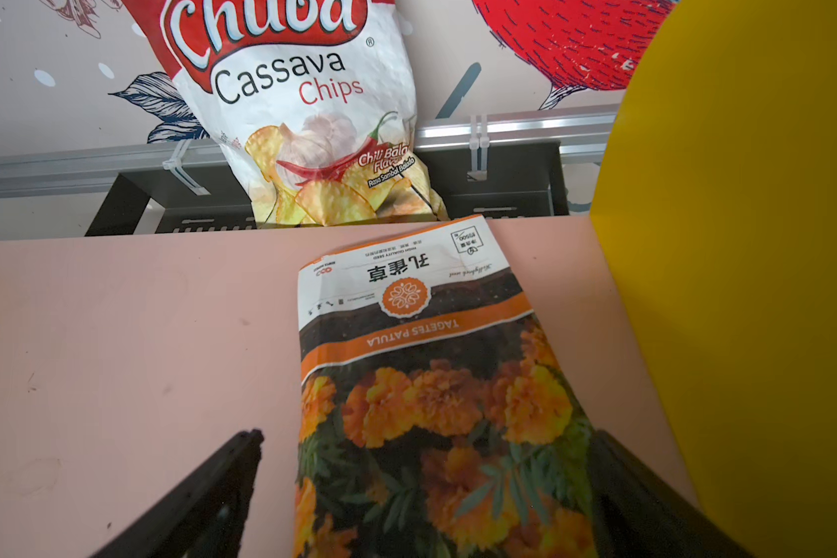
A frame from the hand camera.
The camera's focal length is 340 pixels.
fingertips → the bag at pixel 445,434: 3 centimeters
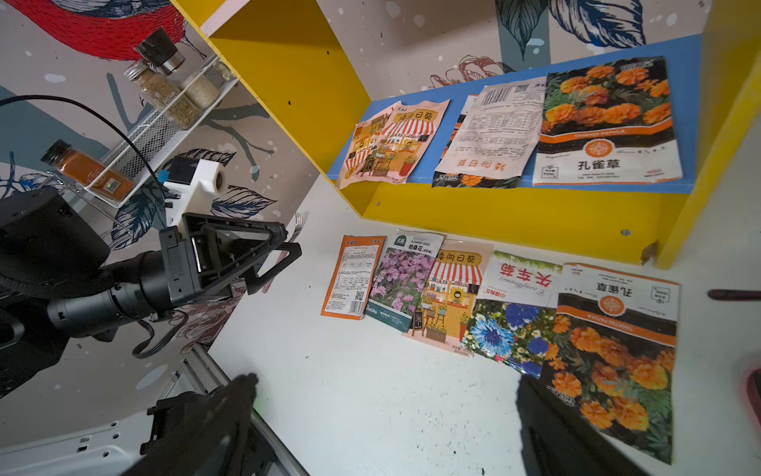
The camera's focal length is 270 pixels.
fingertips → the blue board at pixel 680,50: 44 centimeters
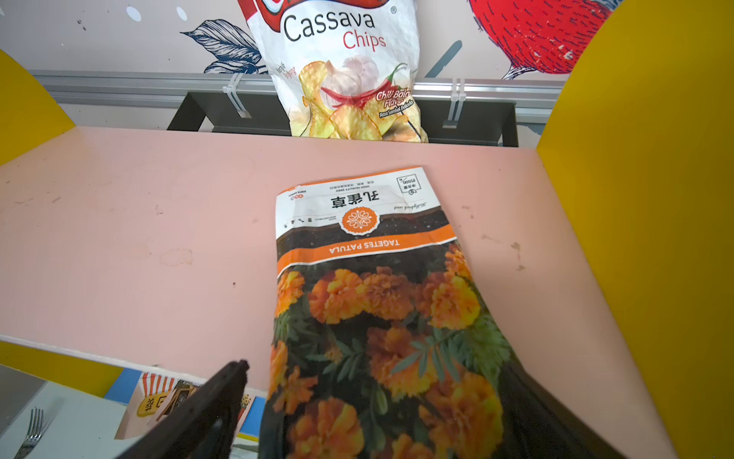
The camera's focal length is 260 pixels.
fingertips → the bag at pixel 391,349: 2 centimeters
